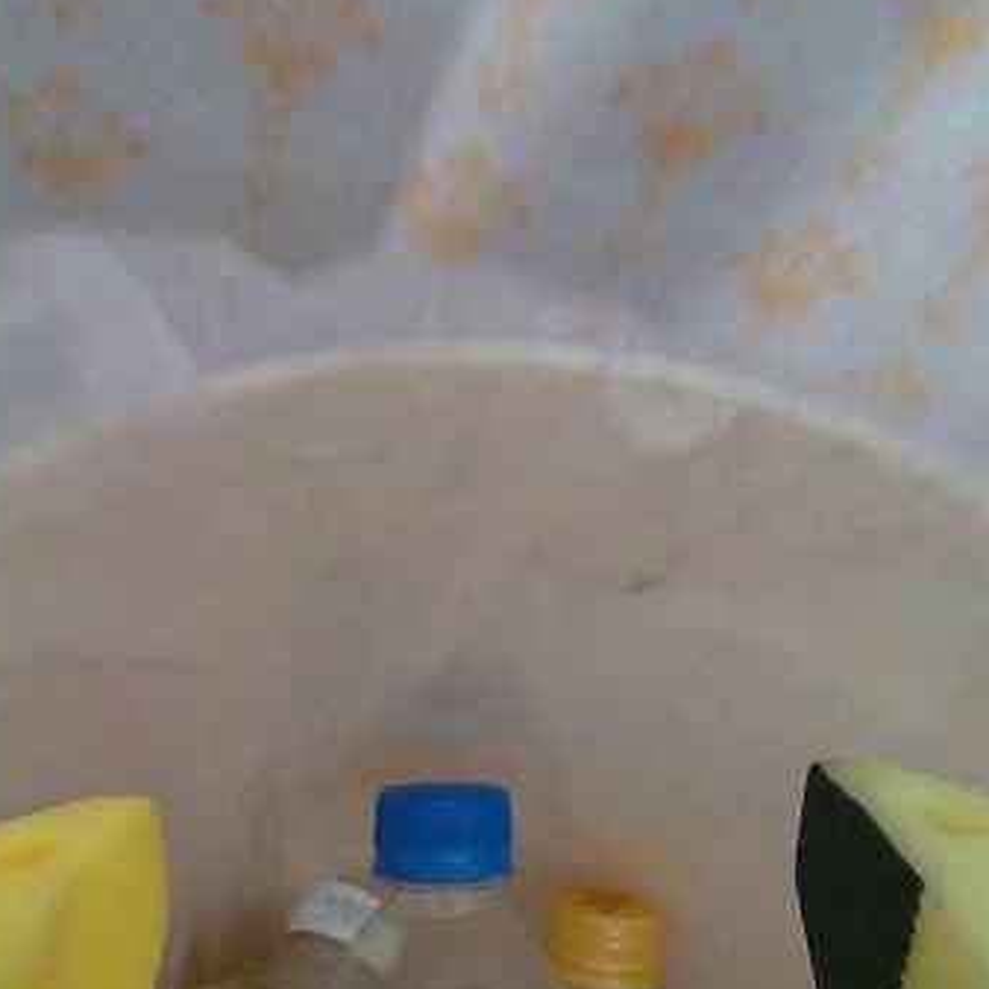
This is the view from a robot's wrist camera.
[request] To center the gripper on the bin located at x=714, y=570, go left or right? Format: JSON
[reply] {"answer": "right"}
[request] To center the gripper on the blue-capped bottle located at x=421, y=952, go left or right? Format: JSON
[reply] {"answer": "left"}
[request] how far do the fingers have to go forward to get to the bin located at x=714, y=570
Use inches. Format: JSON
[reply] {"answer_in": 4.5}
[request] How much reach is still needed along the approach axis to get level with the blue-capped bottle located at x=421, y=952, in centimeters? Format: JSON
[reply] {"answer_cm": 9.8}
